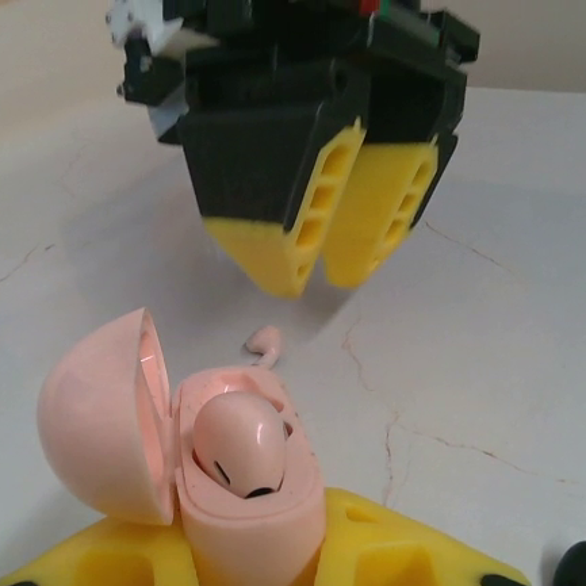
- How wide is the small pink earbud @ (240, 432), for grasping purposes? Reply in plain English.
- Close to 13 mm.
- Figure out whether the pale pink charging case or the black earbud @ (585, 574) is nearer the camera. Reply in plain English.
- Closer: the pale pink charging case
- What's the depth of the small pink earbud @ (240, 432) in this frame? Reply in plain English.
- About 70 mm.
